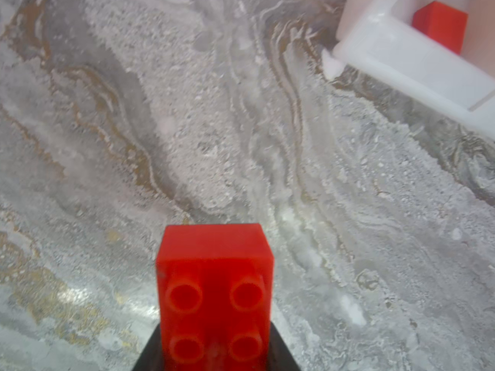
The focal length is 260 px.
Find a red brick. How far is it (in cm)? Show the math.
Position in the image: (213, 265)
Edge pixels: (160, 322), (270, 322)
Span in the image = 270 - 160 = 110 px
Real span: about 3.1 cm
Distance from the camera = focal length * real span / span in the image = 260 * 3.1 / 110 = 7.3 cm
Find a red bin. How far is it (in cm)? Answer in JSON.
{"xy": [409, 71], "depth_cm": 15.8}
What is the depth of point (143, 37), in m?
0.160
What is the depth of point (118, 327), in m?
0.171
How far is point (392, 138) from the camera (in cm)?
20.2
